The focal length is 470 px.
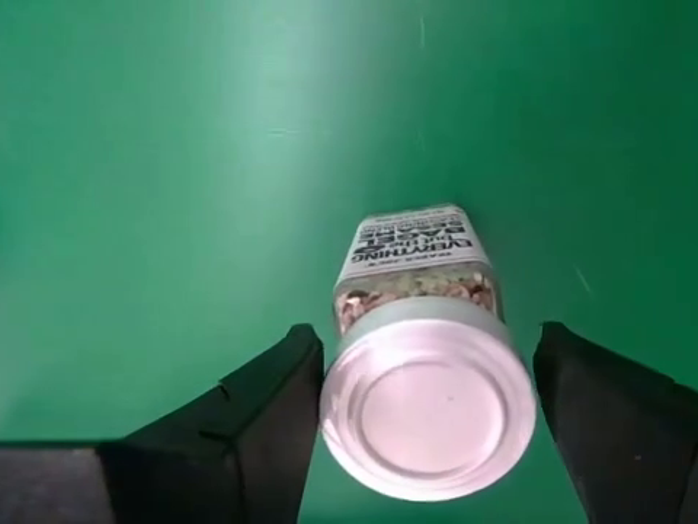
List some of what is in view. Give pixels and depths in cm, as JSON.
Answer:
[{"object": "white-capped jar", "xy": [422, 363], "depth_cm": 8.9}]

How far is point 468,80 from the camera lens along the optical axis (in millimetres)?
167

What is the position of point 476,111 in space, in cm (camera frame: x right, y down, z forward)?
(4.7, -5.5, 17.0)

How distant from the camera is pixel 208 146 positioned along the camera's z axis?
0.184 metres

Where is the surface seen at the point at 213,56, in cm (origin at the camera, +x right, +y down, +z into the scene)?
(-4.9, -7.4, 17.4)

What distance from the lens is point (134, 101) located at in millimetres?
182

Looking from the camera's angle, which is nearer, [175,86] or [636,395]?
[636,395]

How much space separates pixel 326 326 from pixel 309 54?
107 mm

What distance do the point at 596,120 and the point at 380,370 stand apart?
0.445ft

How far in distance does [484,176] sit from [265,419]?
13.8 cm

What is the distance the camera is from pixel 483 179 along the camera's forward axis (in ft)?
0.582

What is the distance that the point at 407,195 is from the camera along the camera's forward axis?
18.2cm

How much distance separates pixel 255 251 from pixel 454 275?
10.7 centimetres

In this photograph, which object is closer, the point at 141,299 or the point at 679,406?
the point at 679,406

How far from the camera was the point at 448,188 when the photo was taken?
7.08 inches

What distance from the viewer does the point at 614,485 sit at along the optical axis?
7.1 centimetres

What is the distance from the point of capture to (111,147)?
18.8cm

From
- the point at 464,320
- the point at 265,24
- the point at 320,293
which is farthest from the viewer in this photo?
the point at 320,293
